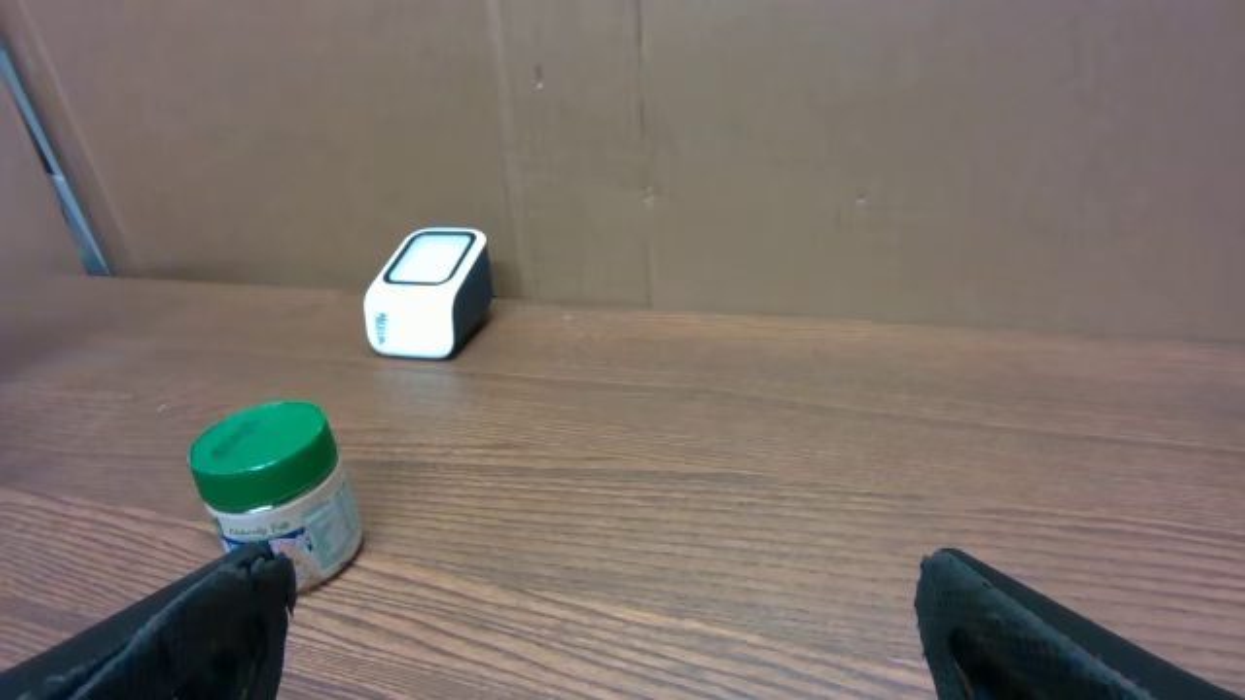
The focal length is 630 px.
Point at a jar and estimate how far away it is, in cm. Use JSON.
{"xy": [265, 469], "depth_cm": 29.7}
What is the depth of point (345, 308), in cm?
70.6
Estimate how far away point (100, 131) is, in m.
0.798
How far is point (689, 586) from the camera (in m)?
0.325
